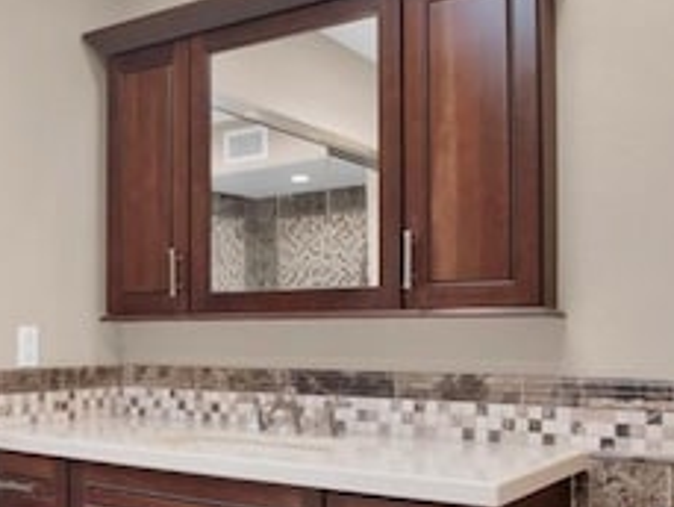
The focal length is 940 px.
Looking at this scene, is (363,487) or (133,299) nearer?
(363,487)

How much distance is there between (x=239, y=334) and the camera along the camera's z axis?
9.82 ft

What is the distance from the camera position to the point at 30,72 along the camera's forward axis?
2.86 m

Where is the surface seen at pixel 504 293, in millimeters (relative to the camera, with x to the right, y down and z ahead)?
(388, 105, 2471)

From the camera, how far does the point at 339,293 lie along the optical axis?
2689mm

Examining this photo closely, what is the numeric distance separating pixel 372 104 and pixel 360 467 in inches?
41.4

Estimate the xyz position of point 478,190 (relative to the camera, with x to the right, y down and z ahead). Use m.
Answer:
(0.33, -0.15, 2.53)

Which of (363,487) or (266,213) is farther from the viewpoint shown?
(266,213)

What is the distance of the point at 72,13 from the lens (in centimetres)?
305

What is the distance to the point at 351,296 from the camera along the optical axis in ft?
8.75

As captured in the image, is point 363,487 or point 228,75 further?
point 228,75

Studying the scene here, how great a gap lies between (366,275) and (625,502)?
32.7 inches

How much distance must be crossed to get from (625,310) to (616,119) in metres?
0.46

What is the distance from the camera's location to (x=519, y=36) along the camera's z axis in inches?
99.1

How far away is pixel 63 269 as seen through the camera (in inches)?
116

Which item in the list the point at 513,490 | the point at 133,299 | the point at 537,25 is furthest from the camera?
the point at 133,299

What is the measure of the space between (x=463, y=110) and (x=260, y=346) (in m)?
0.93

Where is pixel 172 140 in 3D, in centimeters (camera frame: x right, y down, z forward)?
(-53, -36, 297)

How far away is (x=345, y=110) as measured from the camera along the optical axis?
2.71 metres

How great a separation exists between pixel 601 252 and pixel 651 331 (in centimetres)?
22

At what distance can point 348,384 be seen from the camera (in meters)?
2.79

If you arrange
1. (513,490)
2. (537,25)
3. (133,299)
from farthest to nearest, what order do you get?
(133,299)
(537,25)
(513,490)

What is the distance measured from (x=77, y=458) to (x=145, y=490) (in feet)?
0.78
